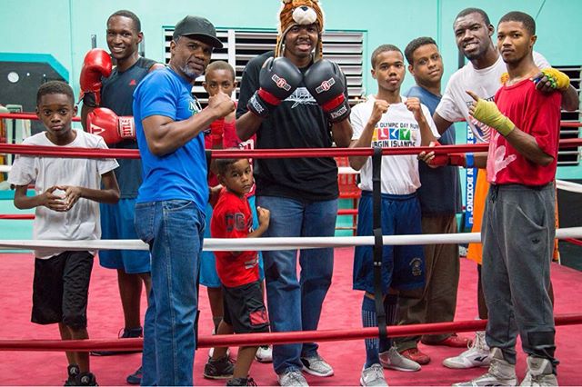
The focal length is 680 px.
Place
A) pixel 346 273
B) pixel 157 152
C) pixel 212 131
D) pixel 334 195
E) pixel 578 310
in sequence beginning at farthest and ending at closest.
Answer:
pixel 346 273 > pixel 578 310 > pixel 212 131 > pixel 334 195 > pixel 157 152

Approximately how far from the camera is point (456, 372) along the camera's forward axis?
8.27 ft

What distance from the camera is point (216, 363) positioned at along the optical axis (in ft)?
8.20

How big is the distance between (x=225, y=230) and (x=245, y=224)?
0.07 m

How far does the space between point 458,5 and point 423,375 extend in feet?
16.4

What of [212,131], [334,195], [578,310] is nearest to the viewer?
[334,195]

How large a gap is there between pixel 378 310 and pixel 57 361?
1.35 metres

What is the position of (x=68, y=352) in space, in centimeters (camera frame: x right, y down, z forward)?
(-74, 53, 225)

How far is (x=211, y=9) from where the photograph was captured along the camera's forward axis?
641cm

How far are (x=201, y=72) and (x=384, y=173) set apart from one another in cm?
91

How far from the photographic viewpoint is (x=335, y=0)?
6.55m

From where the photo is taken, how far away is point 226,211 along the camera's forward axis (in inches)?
94.6

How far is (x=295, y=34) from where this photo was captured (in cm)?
226

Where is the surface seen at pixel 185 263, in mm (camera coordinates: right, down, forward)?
(-286, 190, 1827)

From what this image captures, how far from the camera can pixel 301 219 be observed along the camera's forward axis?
2.37 meters

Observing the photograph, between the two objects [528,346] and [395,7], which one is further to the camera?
[395,7]

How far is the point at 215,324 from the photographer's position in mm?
2838

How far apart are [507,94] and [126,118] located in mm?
1436

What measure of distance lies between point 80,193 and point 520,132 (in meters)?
1.40

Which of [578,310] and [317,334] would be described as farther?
[578,310]

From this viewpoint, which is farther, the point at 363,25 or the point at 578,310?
the point at 363,25

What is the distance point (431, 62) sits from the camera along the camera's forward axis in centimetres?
287

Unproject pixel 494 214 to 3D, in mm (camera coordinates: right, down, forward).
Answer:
(645, 68, 2146)
